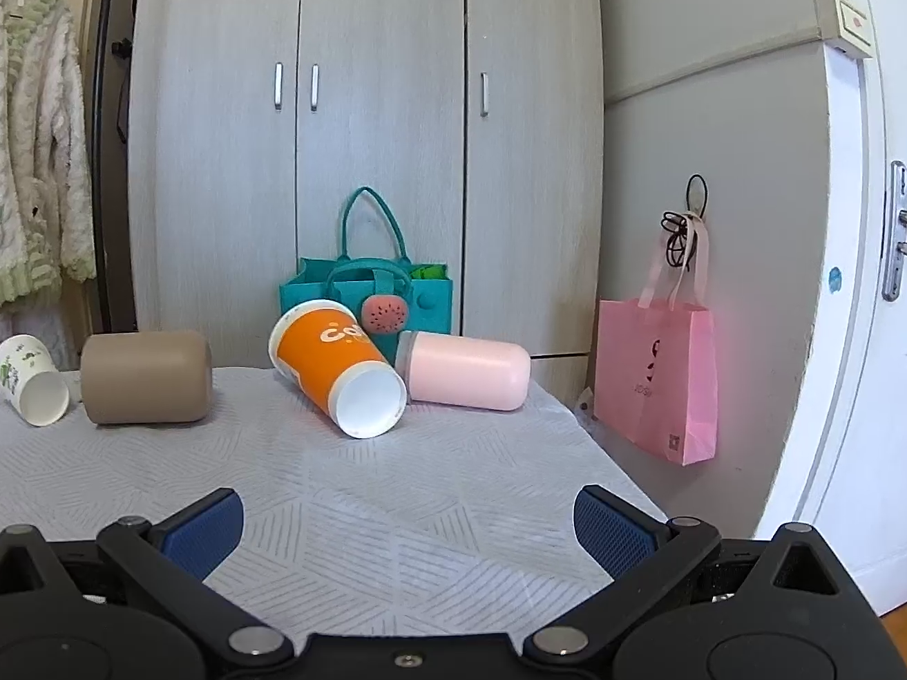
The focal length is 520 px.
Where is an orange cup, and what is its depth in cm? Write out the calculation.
Position in the image: (321, 347)
Opposite edges: (310, 398), (369, 340)
Apparent size = sqrt((369 - 310)**2 + (398 - 340)**2) = 83 px
True size ~ 6.6 cm
Distance = focal length * true size / apparent size = 520 * 6.6 / 83 = 41.3 cm
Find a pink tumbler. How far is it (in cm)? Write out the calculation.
Position in the image: (443, 369)
Opposite edges: (458, 405), (466, 337)
Apparent size = sqrt((466 - 458)**2 + (405 - 337)**2) = 68 px
True size ~ 5.8 cm
Distance = focal length * true size / apparent size = 520 * 5.8 / 68 = 44.4 cm
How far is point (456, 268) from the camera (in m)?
1.081
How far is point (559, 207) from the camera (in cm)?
109.0
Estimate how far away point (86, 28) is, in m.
0.807
